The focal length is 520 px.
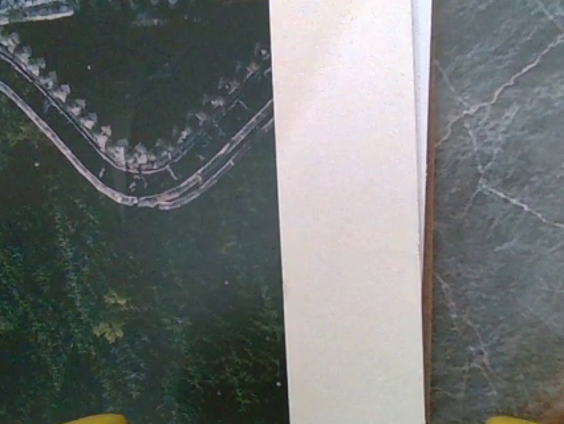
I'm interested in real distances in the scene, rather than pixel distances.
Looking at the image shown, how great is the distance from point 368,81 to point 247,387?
0.203 feet

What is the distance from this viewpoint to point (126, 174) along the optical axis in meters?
0.107

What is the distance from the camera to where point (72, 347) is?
0.112 meters

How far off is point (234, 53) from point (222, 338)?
5.4 cm

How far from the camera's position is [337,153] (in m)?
0.094

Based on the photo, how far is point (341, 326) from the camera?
3.72 inches

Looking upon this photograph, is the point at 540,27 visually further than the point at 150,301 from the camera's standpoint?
No

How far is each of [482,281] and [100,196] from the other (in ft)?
0.252

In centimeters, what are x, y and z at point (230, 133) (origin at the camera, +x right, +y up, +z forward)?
(-1.0, 1.5, 10.0)

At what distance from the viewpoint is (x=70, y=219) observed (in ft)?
0.365

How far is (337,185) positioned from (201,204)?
0.089ft

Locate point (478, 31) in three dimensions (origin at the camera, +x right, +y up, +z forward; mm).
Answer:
(33, 31, 88)

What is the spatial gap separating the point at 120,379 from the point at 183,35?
0.071 m

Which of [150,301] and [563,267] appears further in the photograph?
[150,301]

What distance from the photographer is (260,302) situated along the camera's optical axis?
0.099 meters

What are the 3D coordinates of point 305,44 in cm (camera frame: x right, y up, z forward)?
(0.4, 3.0, 9.6)

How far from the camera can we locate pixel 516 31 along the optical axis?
0.087 meters

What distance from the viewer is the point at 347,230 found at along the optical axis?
0.094 metres

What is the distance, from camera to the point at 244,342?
0.328 ft
